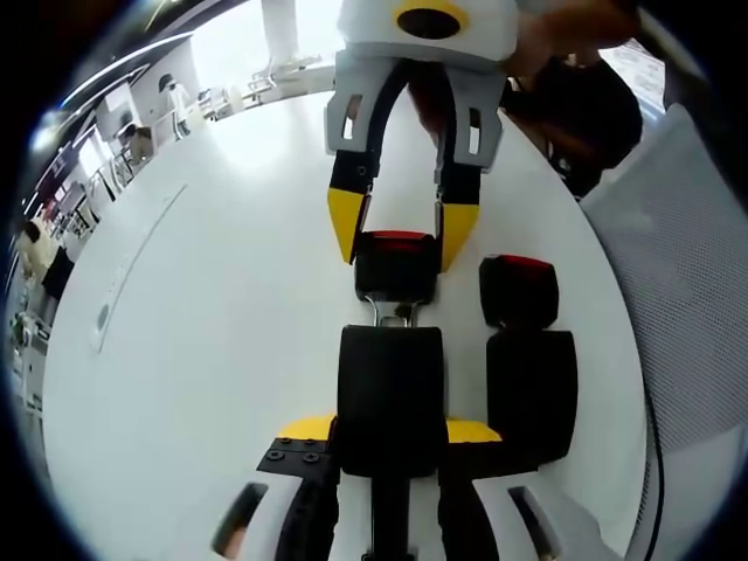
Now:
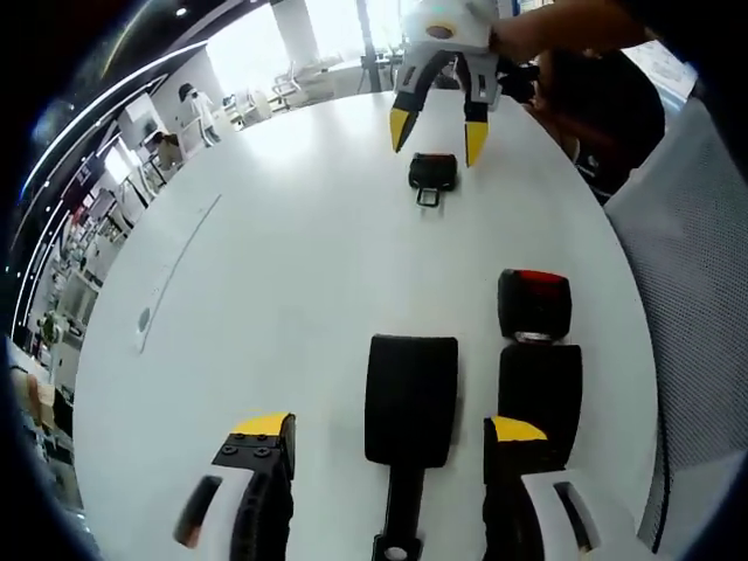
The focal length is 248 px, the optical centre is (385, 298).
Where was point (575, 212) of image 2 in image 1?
[551, 204]
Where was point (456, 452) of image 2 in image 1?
hidden
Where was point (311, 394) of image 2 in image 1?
[276, 396]
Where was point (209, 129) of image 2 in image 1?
[182, 123]
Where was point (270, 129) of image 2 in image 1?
[239, 123]
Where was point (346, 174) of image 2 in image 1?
[315, 164]
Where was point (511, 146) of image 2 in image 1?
hidden
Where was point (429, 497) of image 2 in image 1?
[418, 506]
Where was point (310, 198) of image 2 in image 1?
[276, 187]
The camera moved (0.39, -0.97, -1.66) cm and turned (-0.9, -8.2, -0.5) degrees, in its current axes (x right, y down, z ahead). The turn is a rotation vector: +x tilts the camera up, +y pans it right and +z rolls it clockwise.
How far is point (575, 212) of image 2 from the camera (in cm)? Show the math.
Match in image 1: (551, 204)
Lens distortion: too large to triangulate
Estimated depth ≈ 19.9 cm
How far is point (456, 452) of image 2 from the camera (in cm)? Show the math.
Match in image 1: hidden, so can't triangulate
Estimated depth ≈ 12.4 cm
